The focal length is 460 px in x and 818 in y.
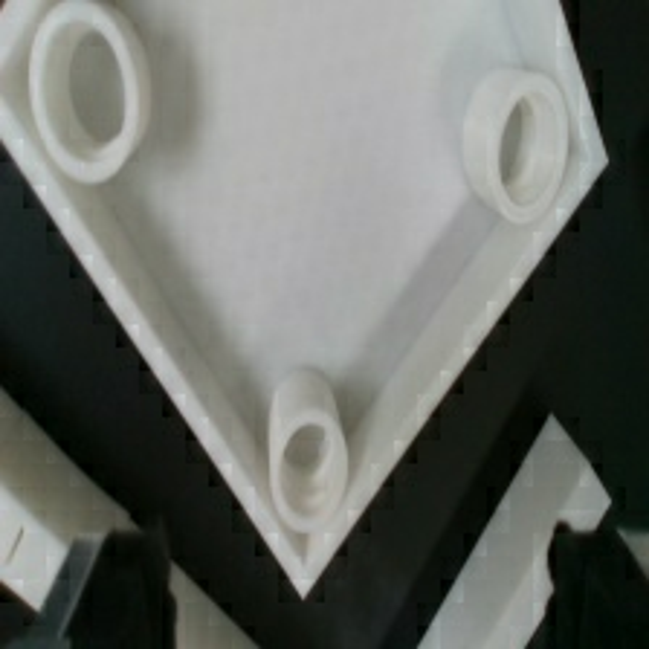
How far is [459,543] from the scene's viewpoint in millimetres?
244

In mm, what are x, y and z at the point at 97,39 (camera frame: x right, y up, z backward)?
(-82, 56, -162)

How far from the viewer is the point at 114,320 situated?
0.617 feet

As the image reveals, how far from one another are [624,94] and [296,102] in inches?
6.04

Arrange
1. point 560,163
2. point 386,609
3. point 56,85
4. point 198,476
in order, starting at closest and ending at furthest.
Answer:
point 56,85
point 560,163
point 198,476
point 386,609

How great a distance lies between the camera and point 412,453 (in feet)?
0.75

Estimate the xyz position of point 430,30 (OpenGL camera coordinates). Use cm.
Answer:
(4.1, 6.5, -18.4)

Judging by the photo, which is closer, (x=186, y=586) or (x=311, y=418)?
(x=311, y=418)

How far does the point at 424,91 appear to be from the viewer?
0.619ft

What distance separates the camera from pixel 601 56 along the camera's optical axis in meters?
0.21

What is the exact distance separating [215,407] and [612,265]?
19.6cm

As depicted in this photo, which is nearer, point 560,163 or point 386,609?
point 560,163

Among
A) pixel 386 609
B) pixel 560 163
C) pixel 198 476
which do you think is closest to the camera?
pixel 560 163

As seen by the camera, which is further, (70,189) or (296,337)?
(296,337)

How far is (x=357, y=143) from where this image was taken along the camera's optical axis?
18.8cm

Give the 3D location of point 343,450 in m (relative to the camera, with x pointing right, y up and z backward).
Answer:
(0.006, -0.030, -0.185)

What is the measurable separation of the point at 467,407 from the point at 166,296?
14.5cm

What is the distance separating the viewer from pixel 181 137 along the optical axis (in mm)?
176

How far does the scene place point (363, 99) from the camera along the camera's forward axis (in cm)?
18.5

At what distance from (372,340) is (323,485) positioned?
0.139 feet

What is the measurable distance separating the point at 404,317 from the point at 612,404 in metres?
0.13

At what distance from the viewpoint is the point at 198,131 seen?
17.6 cm

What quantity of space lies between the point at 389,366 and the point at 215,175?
0.09 metres
